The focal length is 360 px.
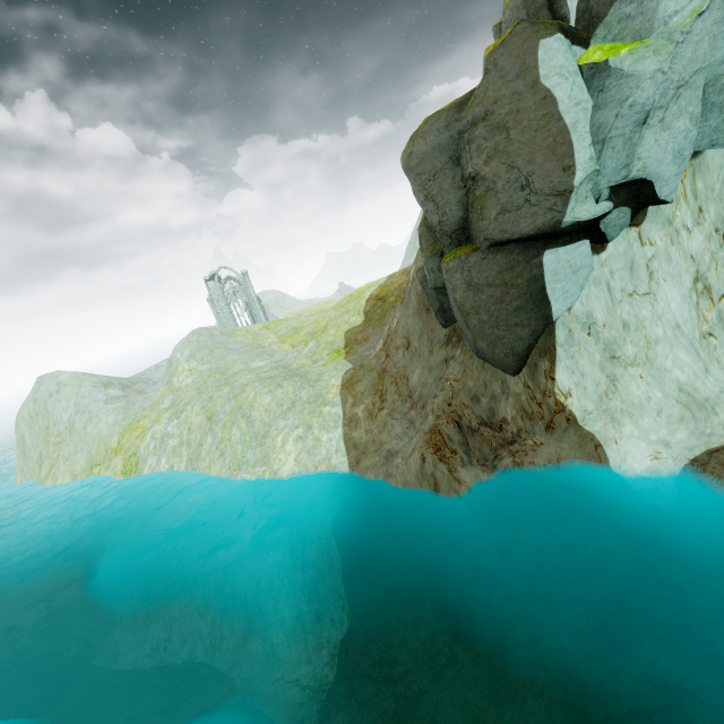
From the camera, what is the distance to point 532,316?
44.7ft

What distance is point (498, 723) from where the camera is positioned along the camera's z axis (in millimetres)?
11039

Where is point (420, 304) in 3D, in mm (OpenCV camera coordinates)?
(2997, -2939, 18625)

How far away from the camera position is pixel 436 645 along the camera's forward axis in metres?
13.2

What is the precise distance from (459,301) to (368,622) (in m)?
13.2

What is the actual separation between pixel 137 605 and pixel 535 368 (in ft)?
77.3

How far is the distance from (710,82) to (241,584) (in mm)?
25086

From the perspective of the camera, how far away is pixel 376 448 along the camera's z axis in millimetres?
17344

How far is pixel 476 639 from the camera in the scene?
1259 centimetres

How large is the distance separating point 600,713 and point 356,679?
784cm

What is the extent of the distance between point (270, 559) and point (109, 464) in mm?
20723

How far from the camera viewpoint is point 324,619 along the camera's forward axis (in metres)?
14.9

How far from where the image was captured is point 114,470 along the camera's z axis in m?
28.2

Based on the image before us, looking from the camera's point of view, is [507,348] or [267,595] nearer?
[507,348]

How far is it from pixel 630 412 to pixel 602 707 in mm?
8615

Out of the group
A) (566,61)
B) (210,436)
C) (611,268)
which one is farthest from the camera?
(210,436)

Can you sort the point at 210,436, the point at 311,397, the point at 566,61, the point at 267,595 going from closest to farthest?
1. the point at 566,61
2. the point at 267,595
3. the point at 311,397
4. the point at 210,436

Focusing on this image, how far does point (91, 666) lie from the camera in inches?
774

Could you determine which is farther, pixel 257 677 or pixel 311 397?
pixel 311 397

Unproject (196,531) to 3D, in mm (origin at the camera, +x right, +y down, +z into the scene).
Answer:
(-9285, 9475, 20281)

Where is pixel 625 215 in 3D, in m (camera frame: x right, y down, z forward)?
(9.04, -5.03, 12.44)

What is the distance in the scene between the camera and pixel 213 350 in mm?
33188
